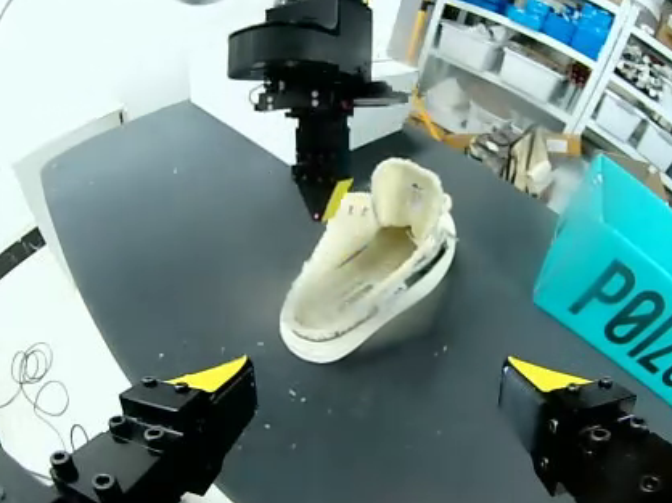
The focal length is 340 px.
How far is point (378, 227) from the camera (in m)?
0.366
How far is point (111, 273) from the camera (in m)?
0.303
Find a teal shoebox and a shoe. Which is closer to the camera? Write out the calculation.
Teal shoebox: pixel (631, 278), depth ~ 32.2 cm
Shoe: pixel (385, 251), depth ~ 36.4 cm
Compare the depths: 32.2 < 36.4
Closer: teal shoebox
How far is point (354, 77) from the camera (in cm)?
22.3
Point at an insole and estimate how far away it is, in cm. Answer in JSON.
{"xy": [323, 307], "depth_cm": 30.9}
